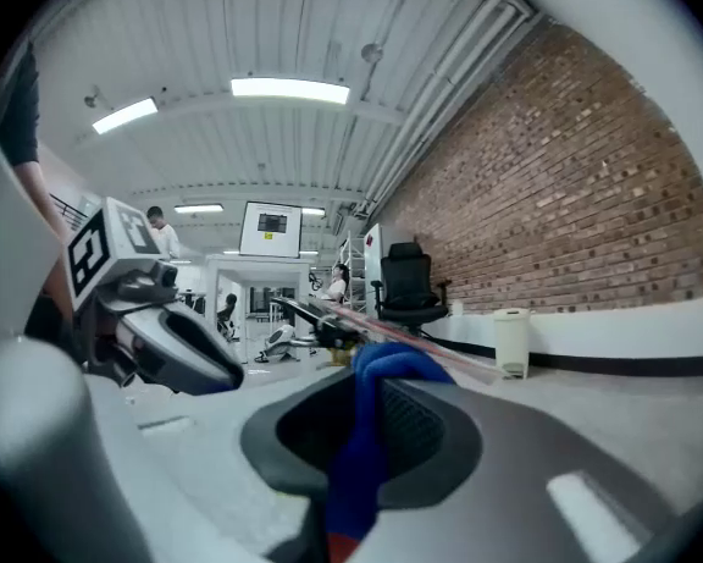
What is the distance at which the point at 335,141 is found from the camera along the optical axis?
2.363 meters

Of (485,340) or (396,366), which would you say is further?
(485,340)

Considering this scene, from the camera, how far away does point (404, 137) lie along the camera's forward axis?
6.158 feet

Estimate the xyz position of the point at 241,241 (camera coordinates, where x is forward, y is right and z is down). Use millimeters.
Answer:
(1155, -756, -271)

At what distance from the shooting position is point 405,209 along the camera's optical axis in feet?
8.780

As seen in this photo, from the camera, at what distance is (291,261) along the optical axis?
1022 millimetres

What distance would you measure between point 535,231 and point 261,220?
1921mm

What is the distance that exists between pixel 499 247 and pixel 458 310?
2.422 ft

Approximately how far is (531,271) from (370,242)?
1.860 meters

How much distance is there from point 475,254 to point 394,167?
5.977 feet

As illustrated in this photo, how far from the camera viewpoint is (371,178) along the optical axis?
3.246 metres

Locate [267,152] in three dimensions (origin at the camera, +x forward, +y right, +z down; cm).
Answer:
(247.8, -137.1, -205.4)

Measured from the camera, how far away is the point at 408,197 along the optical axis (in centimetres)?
259.2

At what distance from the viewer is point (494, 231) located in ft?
4.034

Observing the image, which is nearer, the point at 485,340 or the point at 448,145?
the point at 485,340

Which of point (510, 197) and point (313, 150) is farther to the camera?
point (313, 150)

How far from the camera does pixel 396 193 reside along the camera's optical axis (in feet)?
9.842
